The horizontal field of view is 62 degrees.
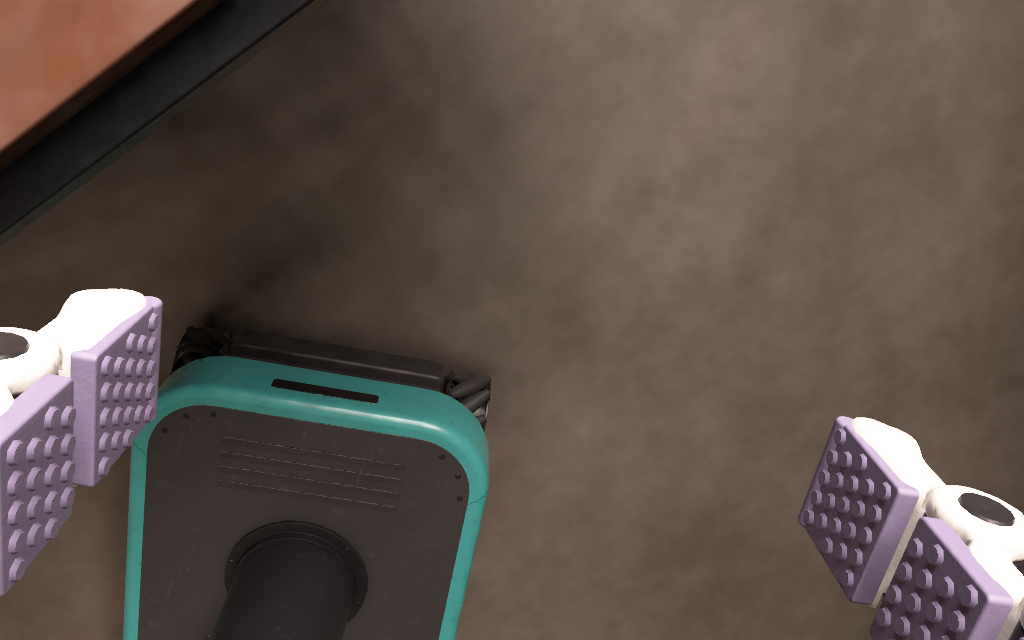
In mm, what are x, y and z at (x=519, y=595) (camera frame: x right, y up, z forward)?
(13, -487, 1504)

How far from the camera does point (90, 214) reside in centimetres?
122.8

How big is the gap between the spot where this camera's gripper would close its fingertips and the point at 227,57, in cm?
26.2

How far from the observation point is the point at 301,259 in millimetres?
1262

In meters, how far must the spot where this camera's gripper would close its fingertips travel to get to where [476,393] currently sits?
1.11

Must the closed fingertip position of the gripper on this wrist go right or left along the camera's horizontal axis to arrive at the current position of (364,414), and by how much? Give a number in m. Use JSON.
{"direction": "left", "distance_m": 0.189}

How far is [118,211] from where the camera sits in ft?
4.03

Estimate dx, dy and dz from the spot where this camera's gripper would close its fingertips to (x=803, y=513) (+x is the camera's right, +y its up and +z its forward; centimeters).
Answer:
(5.5, -1.9, 0.6)

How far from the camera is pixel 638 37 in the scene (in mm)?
1157

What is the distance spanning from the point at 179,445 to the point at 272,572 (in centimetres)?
20.4

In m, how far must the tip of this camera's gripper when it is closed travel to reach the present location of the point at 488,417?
1.23

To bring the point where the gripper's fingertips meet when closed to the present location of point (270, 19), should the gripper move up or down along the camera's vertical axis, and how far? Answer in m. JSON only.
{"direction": "up", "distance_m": 0.138}

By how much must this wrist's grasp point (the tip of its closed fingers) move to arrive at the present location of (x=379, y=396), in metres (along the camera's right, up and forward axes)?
(-0.176, -0.086, 0.991)

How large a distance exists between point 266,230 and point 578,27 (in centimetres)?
53.0

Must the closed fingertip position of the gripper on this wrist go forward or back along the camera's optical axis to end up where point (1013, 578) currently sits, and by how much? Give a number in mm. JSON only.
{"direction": "back", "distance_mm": 38}

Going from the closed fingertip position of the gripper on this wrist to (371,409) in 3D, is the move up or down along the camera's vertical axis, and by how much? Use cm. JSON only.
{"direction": "down", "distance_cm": 10.0}

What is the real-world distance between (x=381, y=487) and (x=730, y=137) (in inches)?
27.14

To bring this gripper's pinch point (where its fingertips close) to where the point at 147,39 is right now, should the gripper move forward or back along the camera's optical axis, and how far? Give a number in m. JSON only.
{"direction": "forward", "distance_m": 0.164}

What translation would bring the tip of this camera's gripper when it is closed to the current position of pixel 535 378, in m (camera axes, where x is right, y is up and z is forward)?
(0.039, -0.076, 1.196)

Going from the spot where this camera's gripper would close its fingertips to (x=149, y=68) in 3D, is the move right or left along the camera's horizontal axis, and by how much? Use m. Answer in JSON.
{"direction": "left", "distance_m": 0.147}
